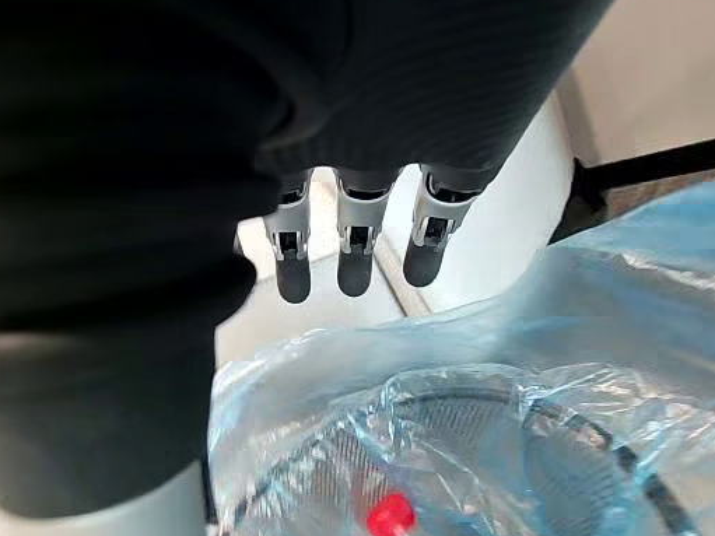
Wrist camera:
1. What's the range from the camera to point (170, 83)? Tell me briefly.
The depth of point (170, 83) is 4.4 centimetres.
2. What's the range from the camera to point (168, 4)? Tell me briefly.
The depth of point (168, 4) is 4.1 centimetres.
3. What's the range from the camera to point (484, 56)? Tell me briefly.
The depth of point (484, 56) is 6.2 centimetres.
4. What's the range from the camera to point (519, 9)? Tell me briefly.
The depth of point (519, 9) is 5.7 centimetres.
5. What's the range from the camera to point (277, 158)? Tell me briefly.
The depth of point (277, 158) is 6.9 centimetres.
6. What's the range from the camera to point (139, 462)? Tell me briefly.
The depth of point (139, 462) is 5.7 centimetres.
